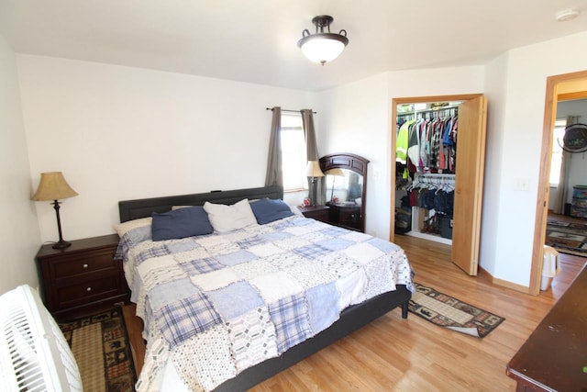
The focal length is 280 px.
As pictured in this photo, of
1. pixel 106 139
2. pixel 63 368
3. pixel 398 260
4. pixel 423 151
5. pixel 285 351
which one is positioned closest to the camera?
pixel 63 368

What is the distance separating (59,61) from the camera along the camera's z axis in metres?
2.69

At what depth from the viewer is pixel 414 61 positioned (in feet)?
10.1

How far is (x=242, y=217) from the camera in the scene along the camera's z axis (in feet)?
10.8

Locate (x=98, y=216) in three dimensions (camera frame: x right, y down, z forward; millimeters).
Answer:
(-2051, 212, 2988)

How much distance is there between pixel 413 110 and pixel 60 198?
4822 mm

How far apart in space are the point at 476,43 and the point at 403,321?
2596mm

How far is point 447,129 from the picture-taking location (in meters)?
3.97

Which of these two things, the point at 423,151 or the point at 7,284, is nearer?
the point at 7,284

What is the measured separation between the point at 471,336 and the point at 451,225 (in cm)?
244

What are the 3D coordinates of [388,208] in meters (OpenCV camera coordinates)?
(1.24, 0.17, 3.70)

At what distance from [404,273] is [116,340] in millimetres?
2431

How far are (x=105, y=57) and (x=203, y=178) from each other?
155 centimetres

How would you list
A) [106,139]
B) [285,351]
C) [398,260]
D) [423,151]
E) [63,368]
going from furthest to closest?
1. [423,151]
2. [106,139]
3. [398,260]
4. [285,351]
5. [63,368]

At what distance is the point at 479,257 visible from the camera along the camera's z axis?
3432mm

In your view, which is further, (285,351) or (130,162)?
(130,162)

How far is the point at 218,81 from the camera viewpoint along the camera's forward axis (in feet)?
11.7

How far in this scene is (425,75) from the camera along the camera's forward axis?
3.40 m

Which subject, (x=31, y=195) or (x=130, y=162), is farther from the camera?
(x=130, y=162)

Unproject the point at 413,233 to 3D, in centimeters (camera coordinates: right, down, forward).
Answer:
(207, 65, 492)

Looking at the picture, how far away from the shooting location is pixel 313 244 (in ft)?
8.42

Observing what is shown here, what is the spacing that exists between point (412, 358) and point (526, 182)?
2.08 m

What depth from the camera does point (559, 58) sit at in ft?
8.28
